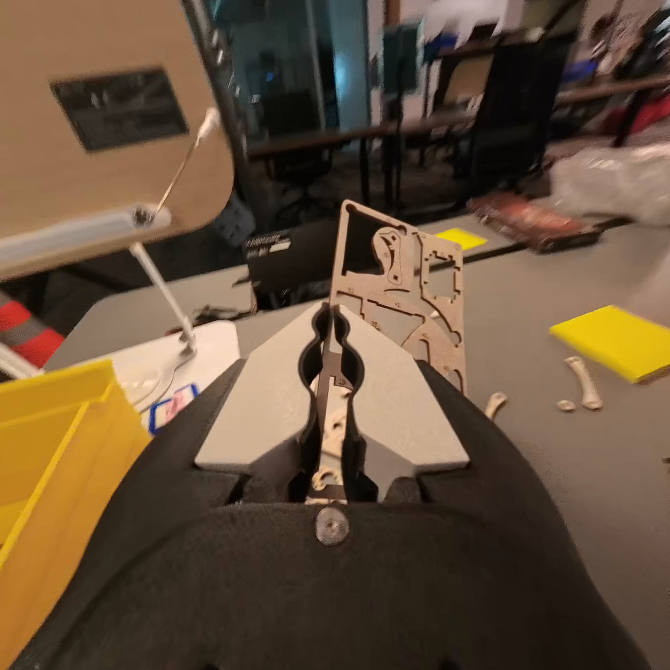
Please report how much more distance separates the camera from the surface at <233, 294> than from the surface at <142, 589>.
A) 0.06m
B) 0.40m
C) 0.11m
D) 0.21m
B
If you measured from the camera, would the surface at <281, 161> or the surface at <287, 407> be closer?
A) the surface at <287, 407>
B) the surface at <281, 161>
A
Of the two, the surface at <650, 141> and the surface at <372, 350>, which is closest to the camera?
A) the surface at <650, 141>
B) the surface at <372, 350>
B
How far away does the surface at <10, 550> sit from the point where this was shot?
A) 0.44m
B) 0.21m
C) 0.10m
C
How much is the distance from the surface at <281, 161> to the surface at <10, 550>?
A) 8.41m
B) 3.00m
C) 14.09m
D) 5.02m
B
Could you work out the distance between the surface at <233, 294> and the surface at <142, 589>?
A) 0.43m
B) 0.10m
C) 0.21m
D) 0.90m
A
